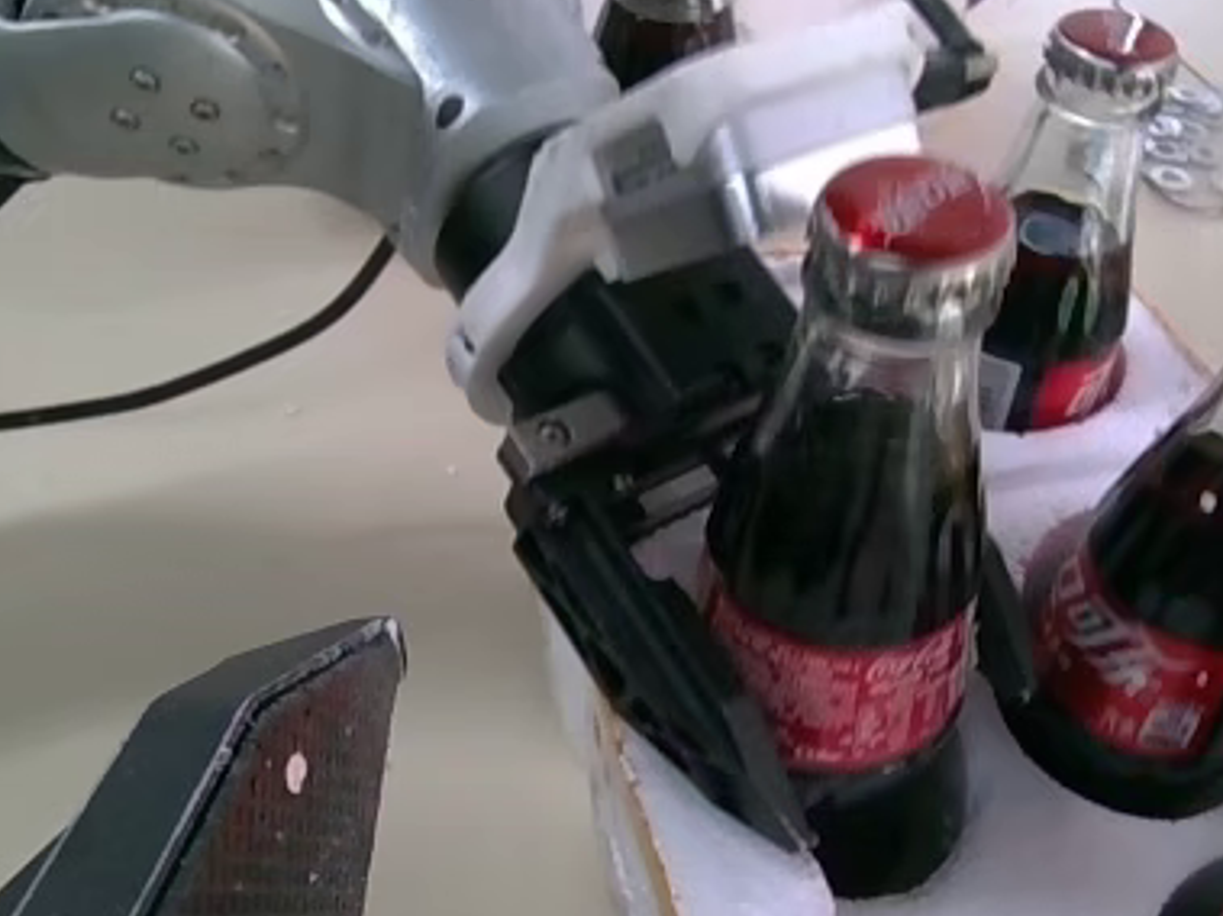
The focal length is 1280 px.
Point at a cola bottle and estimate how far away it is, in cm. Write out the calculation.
Pixel: (863, 546)
Endpoints: (712, 513), (982, 534)
Apparent span = sqrt((982 - 712)**2 + (534 - 513)**2) = 271 px
Real span ~ 4.7 cm
Depth = focal length * real span / apparent span = 1280 * 4.7 / 271 = 22.2 cm
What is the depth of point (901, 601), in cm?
21.6
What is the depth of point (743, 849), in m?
0.244
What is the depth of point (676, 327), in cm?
23.1
